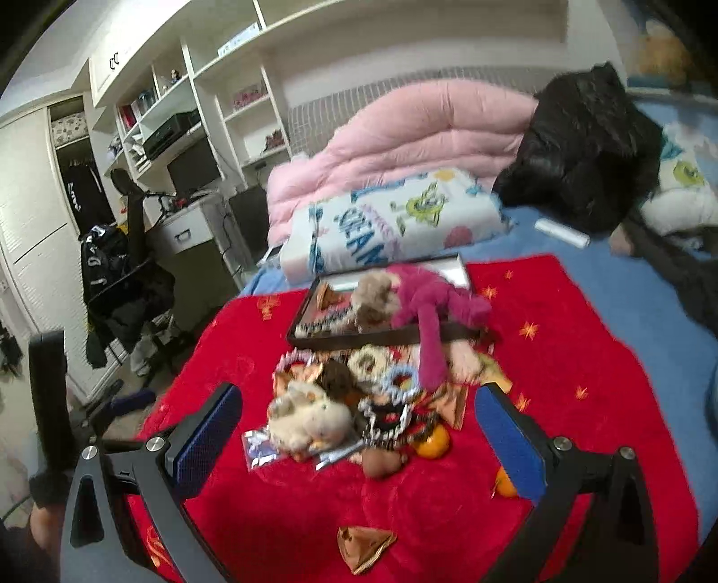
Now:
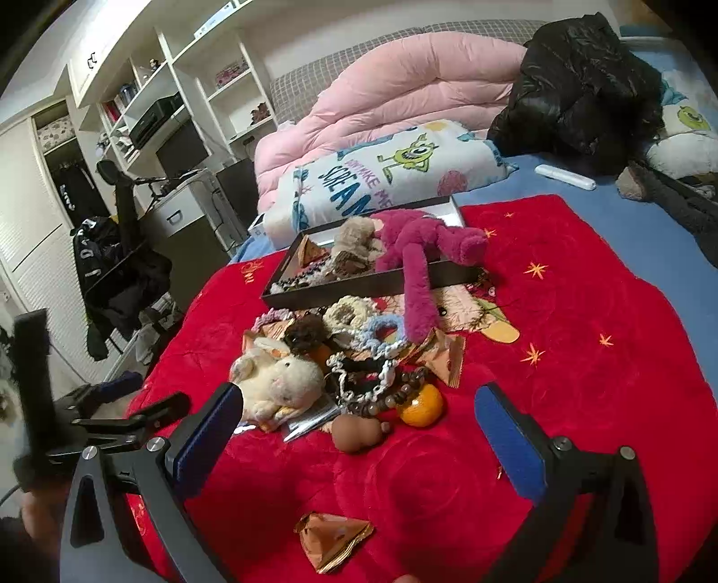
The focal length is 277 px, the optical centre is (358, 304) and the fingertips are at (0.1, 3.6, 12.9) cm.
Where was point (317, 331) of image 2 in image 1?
[348, 379]
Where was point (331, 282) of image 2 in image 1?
[354, 333]
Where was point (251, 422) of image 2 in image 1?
[283, 452]
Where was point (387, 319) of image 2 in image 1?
[403, 370]
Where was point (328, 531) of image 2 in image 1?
[366, 539]
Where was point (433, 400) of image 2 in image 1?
[442, 438]
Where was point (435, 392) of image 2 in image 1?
[443, 432]
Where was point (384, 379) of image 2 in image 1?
[404, 420]
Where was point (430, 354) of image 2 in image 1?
[440, 402]
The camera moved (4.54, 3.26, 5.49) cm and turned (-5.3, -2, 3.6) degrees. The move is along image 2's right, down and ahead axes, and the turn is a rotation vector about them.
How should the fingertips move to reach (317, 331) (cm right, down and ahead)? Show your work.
Same point in image 1: (348, 379)
Lens distortion: small
Corrected for the turn = (348, 379) rotated by (5.3, 2, -3.6) degrees = (362, 352)
Shift in x = 362 - 317 = 45 px
Pixels from centre = 362 - 358 = 4 px
Depth = (focal length × move right - pixels from centre × move ahead) / shift = (277 × 4.54 - 4 × 5.49) / 45 = (1257.58 - 21.96) / 45 = 1235.62 / 45 = 27.5 cm
Right of the camera = (x - centre x) × depth / focal length = (317 - 358) × 27.5 / 277 = -4.1 cm
Down from the camera = (y - centre y) × depth / focal length = (331 - 304) × 27.5 / 277 = 2.7 cm
From the fingertips = (right, down, depth) - fingertips = (-4.1, 2.7, 27.5) - (0.1, 3.6, 12.9) = (-4.2, -0.9, 14.6) cm
Between the fingers? no
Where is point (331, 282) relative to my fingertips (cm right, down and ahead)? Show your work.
Same point in image 1: (354, 333)
Lens distortion: small
Corrected for the turn = (354, 333) rotated by (5.3, 2, -3.6) degrees = (365, 307)
Shift in x = 365 - 331 = 34 px
Pixels from centre = 365 - 358 = 7 px
Depth = (focal length × move right - pixels from centre × move ahead) / shift = (277 × 4.54 - 7 × 5.49) / 34 = (1257.58 - 38.43) / 34 = 1219.15 / 34 = 35.9 cm
Right of the camera = (x - centre x) × depth / focal length = (331 - 358) × 35.9 / 277 = -3.5 cm
Down from the camera = (y - centre y) × depth / focal length = (282 - 304) × 35.9 / 277 = -2.9 cm
From the fingertips = (right, down, depth) - fingertips = (-3.5, -2.9, 35.9) - (0.1, 3.6, 12.9) = (-3.6, -6.5, 23.0) cm
Between the fingers? no
